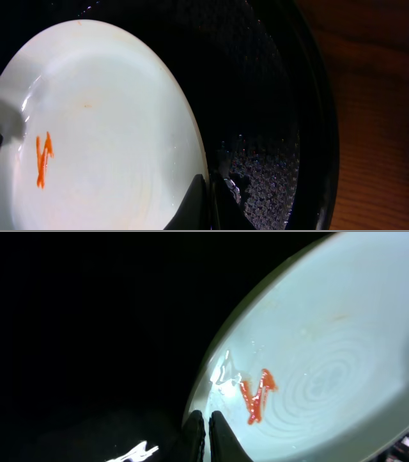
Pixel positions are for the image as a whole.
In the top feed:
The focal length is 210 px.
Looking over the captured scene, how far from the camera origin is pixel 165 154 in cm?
12.3

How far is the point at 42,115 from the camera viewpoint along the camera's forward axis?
0.513 ft

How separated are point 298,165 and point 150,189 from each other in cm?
9.9

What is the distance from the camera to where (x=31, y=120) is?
0.160 metres

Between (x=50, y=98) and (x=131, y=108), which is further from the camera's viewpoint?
(x=50, y=98)

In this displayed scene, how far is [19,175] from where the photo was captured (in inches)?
6.22

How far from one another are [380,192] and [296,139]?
2.66 inches

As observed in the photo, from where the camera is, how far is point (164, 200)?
4.80 inches

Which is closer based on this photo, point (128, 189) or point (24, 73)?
point (128, 189)

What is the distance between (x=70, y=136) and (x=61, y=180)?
1.25 inches

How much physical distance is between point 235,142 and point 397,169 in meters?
0.110

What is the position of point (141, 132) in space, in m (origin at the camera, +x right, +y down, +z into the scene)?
(-0.038, 0.012, 0.130)

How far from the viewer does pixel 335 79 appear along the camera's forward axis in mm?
142

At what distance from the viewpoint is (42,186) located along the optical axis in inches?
5.93

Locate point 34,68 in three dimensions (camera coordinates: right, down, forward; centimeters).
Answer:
(-12.9, -3.5, 15.7)

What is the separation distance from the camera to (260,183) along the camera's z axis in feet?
0.478
